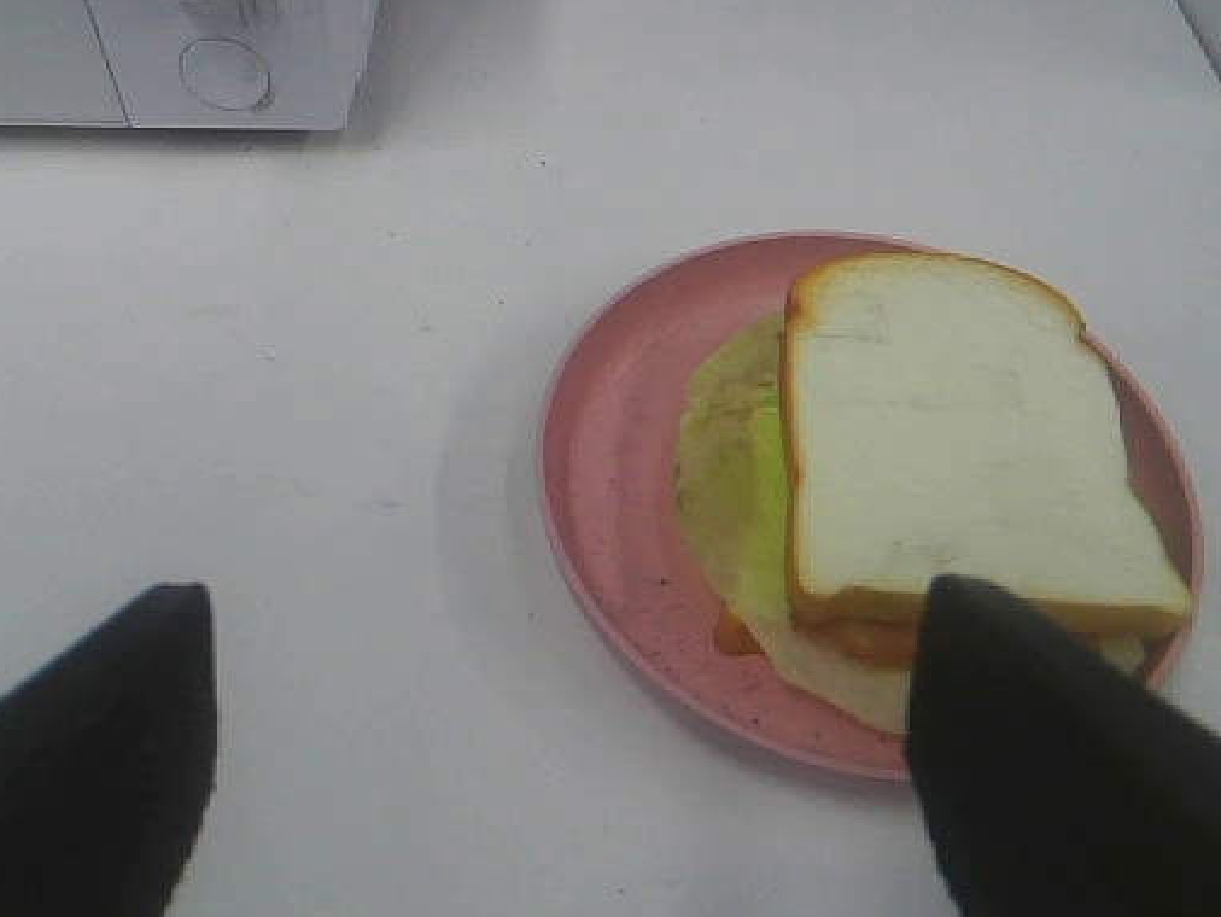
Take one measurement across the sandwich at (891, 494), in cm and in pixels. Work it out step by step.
Actual span ≈ 13.8 cm
Edges: (695, 557), (1118, 422)
Span in the image = √((1118 − 695)² + (557 − 422)²) = 444 px
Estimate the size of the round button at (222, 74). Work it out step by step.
Actual span ≈ 3.5 cm
Edges: (182, 74), (269, 74)
Span in the image = 269 − 182 = 87 px
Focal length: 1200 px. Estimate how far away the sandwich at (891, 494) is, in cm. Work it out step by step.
Distance from the camera = focal length × actual span ÷ span in the image = 1200 × 13.8 ÷ 444 = 37.3 cm
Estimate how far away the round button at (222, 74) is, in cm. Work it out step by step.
Distance from the camera = focal length × actual span ÷ span in the image = 1200 × 3.5 ÷ 87 = 48.3 cm
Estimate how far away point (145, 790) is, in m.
0.100
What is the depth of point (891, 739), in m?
0.358
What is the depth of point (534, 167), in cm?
52.9
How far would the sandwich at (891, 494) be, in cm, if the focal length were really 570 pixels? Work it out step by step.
Distance from the camera = focal length × actual span ÷ span in the image = 570 × 13.8 ÷ 444 = 17.7 cm
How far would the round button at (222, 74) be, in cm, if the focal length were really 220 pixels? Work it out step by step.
Distance from the camera = focal length × actual span ÷ span in the image = 220 × 3.5 ÷ 87 = 8.9 cm
